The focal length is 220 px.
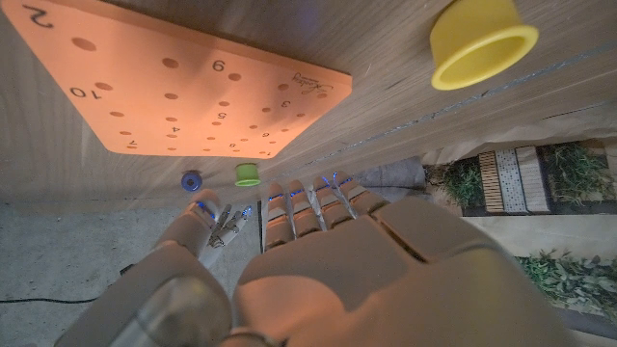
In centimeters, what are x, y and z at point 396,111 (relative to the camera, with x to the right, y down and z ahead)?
(12.0, -7.9, 27.8)

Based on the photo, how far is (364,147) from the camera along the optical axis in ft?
1.385

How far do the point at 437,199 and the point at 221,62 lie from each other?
1.768 ft

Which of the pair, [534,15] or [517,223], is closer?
[534,15]

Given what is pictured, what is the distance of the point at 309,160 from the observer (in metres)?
0.460

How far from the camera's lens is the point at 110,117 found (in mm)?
191

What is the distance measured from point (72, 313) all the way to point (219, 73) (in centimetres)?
98.7

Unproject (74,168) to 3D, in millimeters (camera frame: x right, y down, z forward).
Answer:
(-336, -14, 317)

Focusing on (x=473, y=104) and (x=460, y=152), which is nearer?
(x=473, y=104)

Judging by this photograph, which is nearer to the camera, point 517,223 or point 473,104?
point 473,104

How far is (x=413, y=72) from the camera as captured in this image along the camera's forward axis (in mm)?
202

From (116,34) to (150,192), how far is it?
0.524 metres

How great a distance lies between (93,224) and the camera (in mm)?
743

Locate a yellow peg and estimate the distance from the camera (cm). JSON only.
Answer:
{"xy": [480, 39], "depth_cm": 12.0}

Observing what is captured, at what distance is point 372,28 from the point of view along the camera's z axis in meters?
0.145

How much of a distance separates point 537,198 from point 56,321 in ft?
4.249

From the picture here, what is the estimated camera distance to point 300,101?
208mm

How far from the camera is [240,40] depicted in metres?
0.140
